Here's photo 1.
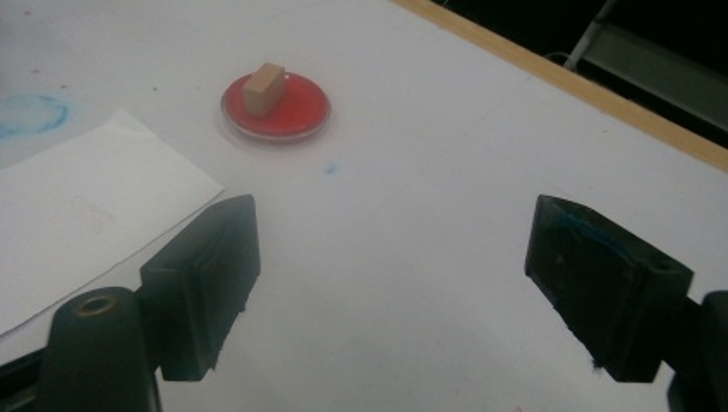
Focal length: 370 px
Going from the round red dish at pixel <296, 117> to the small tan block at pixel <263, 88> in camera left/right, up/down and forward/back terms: 1.8 centimeters to the left, 1.4 centimeters up and 2.2 centimeters back.
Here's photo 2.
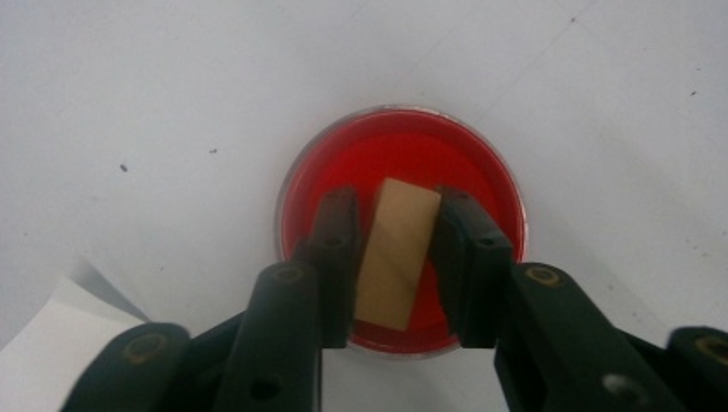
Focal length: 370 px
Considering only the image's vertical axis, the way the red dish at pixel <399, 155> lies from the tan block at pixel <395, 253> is up.
